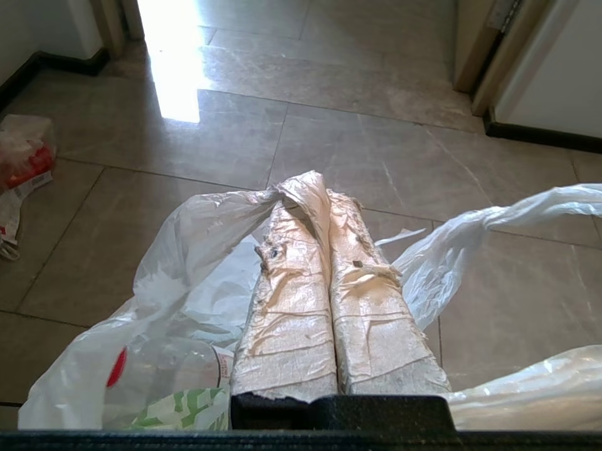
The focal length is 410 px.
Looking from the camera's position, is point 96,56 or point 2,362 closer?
point 2,362

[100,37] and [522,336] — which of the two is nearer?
[522,336]

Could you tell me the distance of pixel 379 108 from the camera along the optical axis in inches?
48.91

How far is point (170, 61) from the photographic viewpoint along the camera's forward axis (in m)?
1.300

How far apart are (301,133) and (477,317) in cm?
64.0

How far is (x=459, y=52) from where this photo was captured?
1.362 metres

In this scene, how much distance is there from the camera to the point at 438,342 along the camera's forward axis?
0.795 m

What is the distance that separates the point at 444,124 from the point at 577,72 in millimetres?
334

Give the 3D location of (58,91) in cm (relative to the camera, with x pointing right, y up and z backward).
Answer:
(-71.1, 39.3, -115.7)

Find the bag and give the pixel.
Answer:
(181,295)

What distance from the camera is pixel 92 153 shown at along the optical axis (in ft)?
3.332

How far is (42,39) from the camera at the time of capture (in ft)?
3.807

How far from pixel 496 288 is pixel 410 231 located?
217 mm

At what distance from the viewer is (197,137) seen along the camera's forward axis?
3.569 ft

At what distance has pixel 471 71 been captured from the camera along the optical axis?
4.184ft

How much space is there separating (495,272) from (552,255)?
0.524 feet

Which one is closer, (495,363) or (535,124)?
(495,363)

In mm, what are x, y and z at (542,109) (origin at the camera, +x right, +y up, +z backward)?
(659, 316, -1136)
